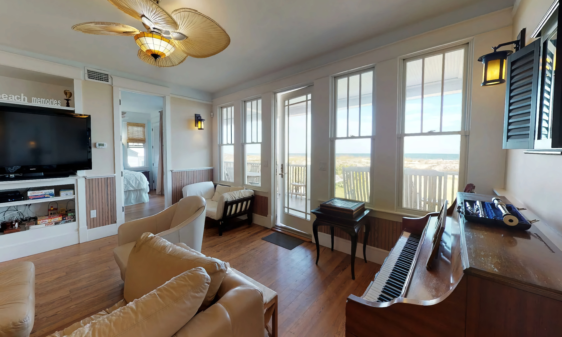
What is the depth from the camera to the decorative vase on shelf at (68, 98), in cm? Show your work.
Edges: (67, 89), (68, 107)
Physical size parallel to the image plane: about 25.9 cm
Size in the image = sqrt((68 - 67)^2 + (107 - 89)^2) = 18 px
Focal length: about 210 px
Depth = focal length * physical size / size in the image = 210 * 25.9 / 18 = 302.2 cm
